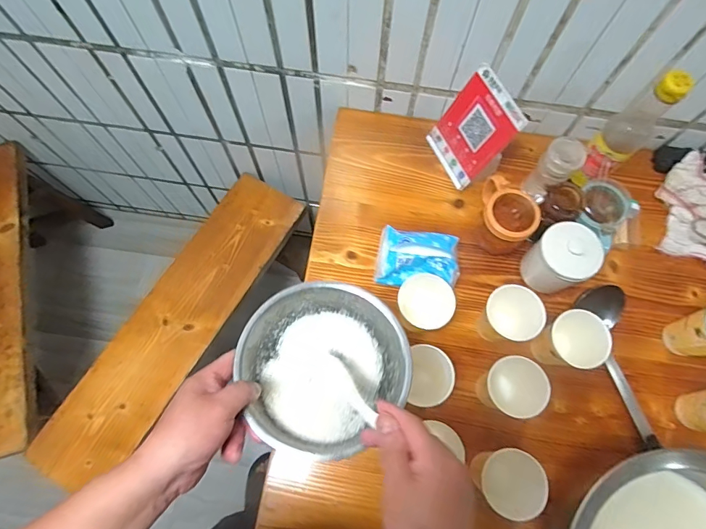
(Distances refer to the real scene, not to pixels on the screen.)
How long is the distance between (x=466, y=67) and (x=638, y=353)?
0.53m

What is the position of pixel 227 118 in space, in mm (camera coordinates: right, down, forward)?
(-272, -317, 906)

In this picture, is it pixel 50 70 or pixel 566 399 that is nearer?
pixel 566 399

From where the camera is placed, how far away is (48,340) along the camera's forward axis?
1250 millimetres

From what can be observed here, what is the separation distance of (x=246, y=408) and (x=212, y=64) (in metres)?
0.64

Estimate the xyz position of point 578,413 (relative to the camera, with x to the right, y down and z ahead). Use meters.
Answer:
(0.340, 0.225, 0.630)

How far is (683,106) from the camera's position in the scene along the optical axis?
0.68 m

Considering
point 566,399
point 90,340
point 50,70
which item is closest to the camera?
point 566,399

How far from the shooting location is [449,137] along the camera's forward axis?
73.6cm

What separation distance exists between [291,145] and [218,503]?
1025 mm

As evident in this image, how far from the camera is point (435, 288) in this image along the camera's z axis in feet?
1.88

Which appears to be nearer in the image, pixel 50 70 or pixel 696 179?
pixel 696 179

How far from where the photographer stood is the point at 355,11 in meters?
0.61

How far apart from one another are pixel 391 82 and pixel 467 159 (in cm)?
18.9

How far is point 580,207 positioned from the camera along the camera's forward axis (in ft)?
2.02

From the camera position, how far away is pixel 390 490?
12.82 inches

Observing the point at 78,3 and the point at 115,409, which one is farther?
the point at 115,409

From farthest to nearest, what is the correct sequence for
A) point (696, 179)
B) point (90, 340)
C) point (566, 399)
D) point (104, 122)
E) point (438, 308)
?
point (90, 340) → point (104, 122) → point (696, 179) → point (566, 399) → point (438, 308)

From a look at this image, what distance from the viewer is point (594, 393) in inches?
24.97

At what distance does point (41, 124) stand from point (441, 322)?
1128 millimetres

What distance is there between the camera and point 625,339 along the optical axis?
0.67 meters

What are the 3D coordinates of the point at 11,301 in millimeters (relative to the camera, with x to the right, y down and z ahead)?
(-805, 88, 983)

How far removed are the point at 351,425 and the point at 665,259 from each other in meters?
0.61
